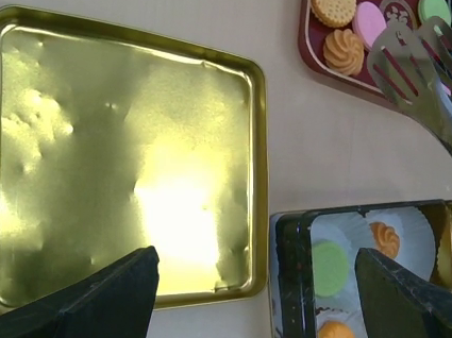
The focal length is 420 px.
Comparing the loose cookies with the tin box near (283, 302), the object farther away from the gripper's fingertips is the loose cookies.
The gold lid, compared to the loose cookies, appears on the left side in the image.
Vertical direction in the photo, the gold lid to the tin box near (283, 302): down.
